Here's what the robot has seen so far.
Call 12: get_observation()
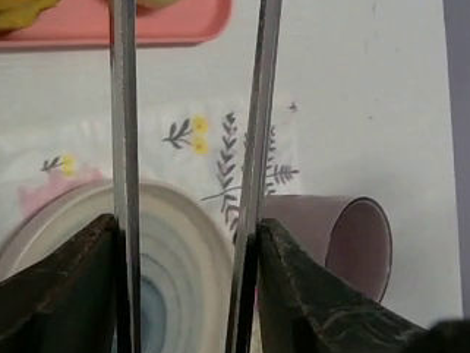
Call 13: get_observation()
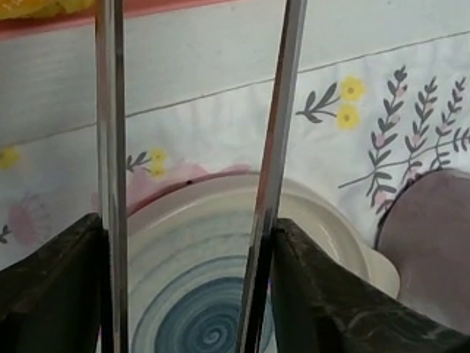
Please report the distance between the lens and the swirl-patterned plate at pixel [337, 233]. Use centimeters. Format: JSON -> {"estimate_cm": 32.0}
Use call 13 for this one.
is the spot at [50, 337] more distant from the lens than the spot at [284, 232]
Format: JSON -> {"estimate": false}
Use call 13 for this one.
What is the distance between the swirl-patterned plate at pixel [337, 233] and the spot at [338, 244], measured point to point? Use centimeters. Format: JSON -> {"estimate_cm": 0.7}
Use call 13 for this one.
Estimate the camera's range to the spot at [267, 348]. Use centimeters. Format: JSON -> {"estimate_cm": 33.1}
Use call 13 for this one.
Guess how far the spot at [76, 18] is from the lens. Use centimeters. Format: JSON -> {"estimate_cm": 22.1}
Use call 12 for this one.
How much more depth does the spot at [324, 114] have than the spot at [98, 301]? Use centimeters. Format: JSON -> {"estimate_cm": 40.6}
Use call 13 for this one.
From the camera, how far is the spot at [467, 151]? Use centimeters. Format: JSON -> {"estimate_cm": 36.0}
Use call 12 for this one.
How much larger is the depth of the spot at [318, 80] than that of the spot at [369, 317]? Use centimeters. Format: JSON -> {"estimate_cm": 42.8}
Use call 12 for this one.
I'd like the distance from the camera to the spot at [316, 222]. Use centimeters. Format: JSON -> {"estimate_cm": 39.6}
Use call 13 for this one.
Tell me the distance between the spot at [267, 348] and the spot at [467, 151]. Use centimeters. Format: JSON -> {"estimate_cm": 17.1}
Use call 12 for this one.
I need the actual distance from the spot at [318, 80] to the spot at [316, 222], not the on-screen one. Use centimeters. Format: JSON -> {"estimate_cm": 16.4}
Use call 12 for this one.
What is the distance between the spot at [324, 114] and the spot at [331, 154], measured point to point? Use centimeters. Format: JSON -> {"estimate_cm": 3.7}
